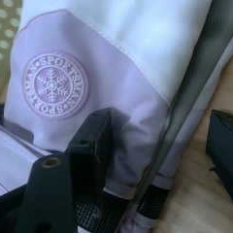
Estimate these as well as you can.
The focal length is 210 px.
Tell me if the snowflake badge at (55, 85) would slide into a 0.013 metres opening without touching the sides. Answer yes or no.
No.
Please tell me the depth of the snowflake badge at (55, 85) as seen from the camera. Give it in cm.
About 9.4 centimetres.
